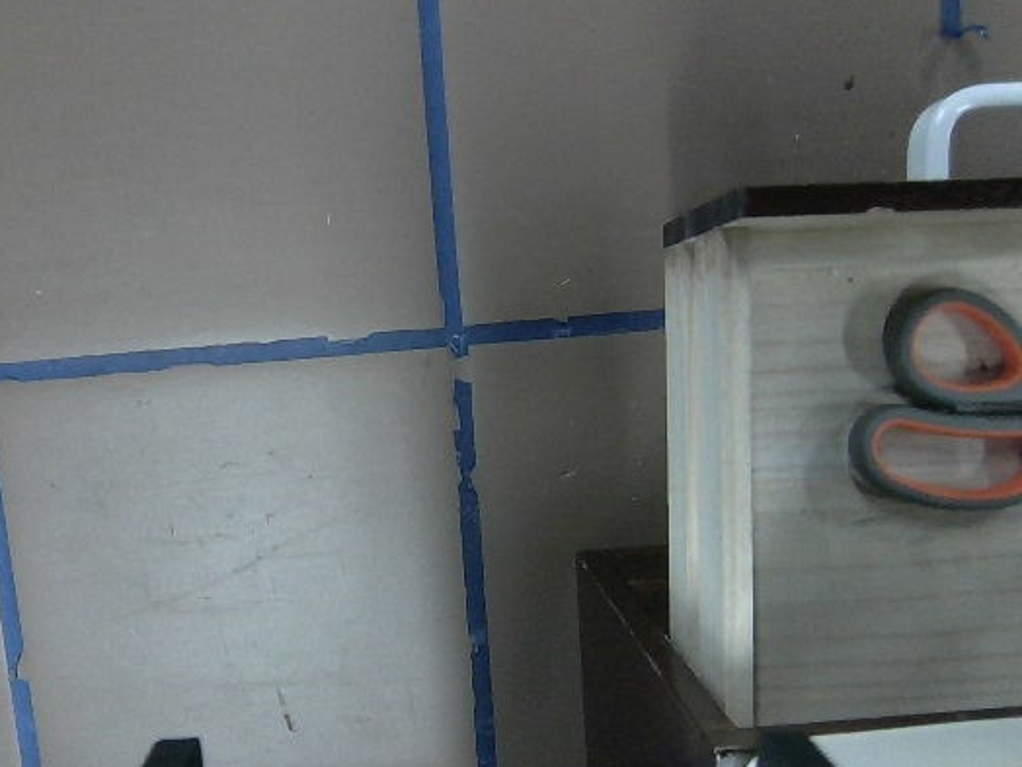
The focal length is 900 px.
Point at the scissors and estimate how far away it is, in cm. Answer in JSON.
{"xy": [972, 406], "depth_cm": 32.3}
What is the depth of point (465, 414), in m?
0.45
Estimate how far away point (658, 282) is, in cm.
44.1
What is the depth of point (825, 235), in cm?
29.9
